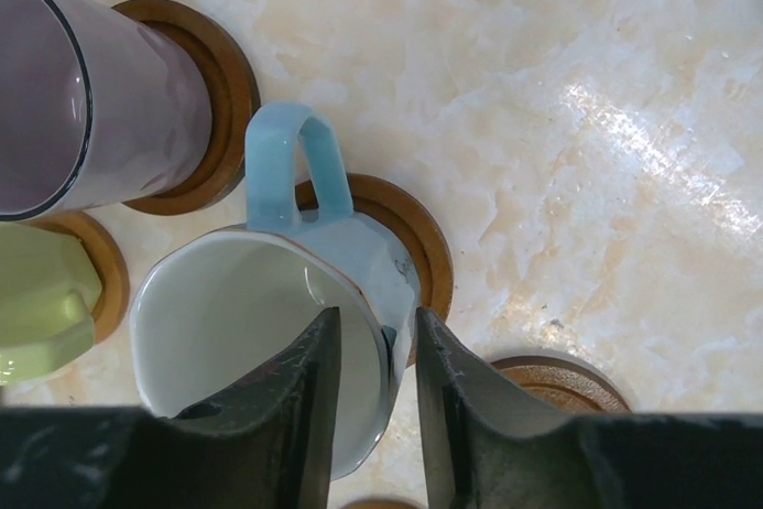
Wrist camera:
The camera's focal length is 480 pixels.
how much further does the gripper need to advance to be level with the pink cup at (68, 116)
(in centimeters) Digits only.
12.9
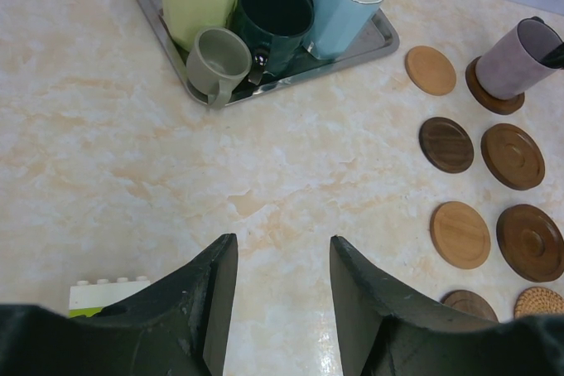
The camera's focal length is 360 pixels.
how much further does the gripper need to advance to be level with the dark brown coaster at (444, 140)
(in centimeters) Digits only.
31.4
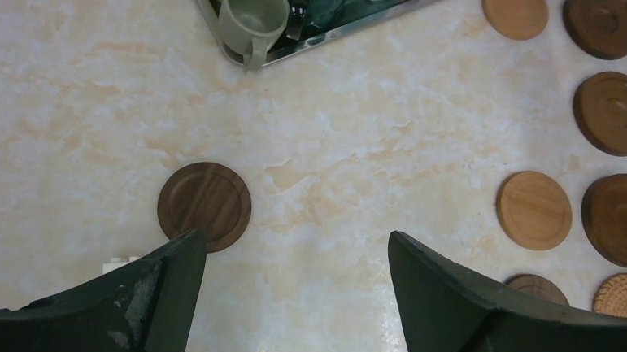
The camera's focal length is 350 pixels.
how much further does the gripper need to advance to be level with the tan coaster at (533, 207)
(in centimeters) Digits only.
16.0
